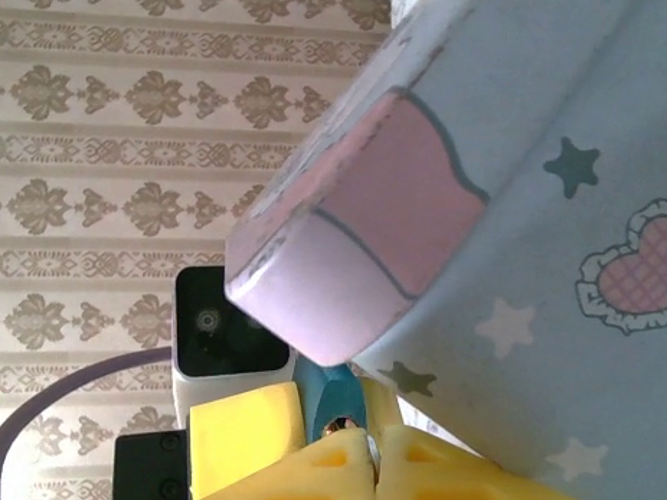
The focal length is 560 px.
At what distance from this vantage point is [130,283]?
720 millimetres

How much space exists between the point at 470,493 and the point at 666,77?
0.183 ft

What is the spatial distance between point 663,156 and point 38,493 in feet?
2.683

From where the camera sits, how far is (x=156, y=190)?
72.5cm

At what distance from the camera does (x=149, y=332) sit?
72.2 cm

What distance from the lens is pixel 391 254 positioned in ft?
0.206

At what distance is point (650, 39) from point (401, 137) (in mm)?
31

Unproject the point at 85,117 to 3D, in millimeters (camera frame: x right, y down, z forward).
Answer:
(-310, -166, 717)

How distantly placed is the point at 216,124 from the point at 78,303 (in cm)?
28.2

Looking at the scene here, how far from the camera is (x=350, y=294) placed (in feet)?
0.212

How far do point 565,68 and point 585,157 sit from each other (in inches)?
0.41

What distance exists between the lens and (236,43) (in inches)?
28.95

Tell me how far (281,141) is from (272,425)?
64.5 centimetres

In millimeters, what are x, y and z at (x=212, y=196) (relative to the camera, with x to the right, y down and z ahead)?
(-154, -68, 731)

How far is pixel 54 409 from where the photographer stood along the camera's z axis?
710 mm

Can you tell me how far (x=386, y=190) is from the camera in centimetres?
6.2

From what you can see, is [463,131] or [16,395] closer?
[463,131]

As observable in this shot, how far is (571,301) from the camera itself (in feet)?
0.218

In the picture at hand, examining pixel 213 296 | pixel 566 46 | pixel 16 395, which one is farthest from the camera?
pixel 16 395

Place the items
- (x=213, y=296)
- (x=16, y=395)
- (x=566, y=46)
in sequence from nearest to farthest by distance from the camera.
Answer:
(x=566, y=46)
(x=213, y=296)
(x=16, y=395)

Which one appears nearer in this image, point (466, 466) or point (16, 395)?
point (466, 466)

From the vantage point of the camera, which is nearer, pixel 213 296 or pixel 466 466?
pixel 466 466

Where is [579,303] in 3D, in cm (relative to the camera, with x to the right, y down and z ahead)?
(3.0, 0.6, 6.7)
